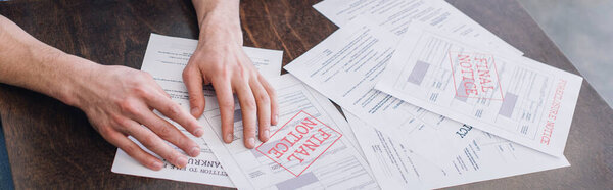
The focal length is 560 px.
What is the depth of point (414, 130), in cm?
79.2
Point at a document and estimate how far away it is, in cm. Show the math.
Location: (484, 88)
Edges: (394, 57), (570, 119)
Apparent size = sqrt((570 - 394)^2 + (119 - 57)^2) = 187 px
Actual size ≈ 28.5 cm
Distance from the camera = focal length * actual size / apparent size = 560 * 28.5 / 187 = 85.3 cm
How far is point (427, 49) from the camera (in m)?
0.899
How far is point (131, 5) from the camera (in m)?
0.889
